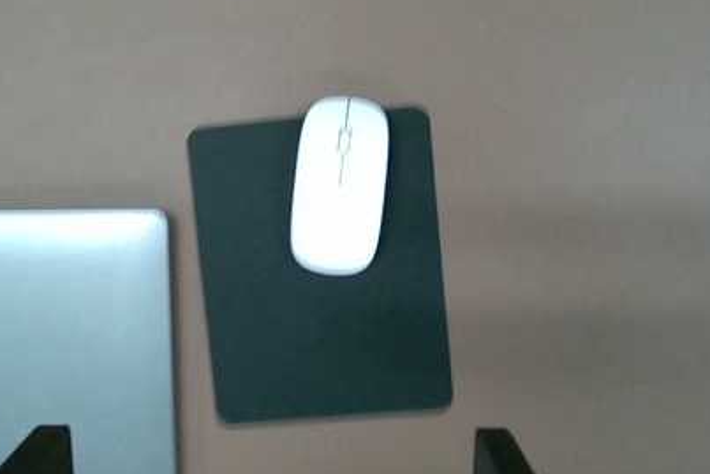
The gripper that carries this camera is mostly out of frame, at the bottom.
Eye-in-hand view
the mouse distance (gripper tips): 276mm.
